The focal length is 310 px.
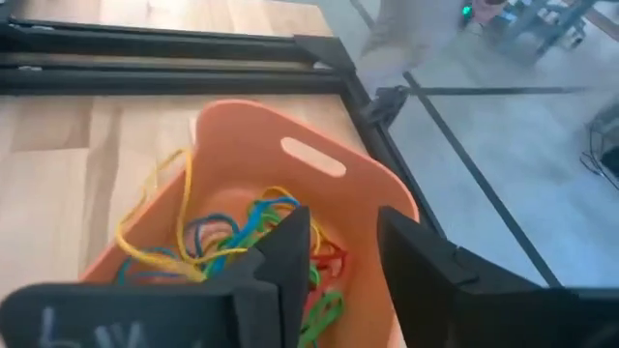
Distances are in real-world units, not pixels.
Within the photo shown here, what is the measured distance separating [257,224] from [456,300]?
161 mm

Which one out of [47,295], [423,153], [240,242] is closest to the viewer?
[47,295]

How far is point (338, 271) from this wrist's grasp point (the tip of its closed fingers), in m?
0.12

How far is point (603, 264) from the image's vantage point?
1436 mm

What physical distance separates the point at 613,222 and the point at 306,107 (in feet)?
6.84

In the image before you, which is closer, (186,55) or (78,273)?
(78,273)

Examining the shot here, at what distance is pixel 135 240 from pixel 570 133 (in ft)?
8.69

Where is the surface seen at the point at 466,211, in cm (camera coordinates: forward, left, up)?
(139.4, -70.8, -17.1)

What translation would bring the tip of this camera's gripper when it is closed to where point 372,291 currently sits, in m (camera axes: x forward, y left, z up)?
(0.065, -0.026, -0.048)

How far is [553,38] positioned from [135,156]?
11.880 feet

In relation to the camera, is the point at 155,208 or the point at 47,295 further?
the point at 155,208

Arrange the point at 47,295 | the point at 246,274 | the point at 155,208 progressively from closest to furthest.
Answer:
the point at 47,295 < the point at 246,274 < the point at 155,208

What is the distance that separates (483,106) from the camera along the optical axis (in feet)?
6.44

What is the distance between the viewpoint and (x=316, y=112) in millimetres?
328

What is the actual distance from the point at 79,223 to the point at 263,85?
0.635 ft

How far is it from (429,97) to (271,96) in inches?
69.05

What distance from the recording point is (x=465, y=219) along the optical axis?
136.1cm

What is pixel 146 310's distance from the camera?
0.03 metres

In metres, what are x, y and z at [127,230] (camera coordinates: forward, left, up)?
(0.162, 0.094, -0.030)

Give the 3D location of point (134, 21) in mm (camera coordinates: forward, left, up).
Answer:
(331, 184, 161)

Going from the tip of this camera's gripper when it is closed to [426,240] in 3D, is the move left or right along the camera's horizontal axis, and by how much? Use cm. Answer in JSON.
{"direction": "right", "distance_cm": 1.9}

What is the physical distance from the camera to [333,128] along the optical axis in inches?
12.67

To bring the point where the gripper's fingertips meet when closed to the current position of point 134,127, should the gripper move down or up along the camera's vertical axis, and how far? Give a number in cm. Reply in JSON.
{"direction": "up", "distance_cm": 5.7}

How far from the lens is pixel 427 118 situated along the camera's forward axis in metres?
1.73

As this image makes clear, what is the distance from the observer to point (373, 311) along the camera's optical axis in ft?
0.53

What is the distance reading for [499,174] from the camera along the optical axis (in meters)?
1.61

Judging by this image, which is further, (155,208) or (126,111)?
(126,111)
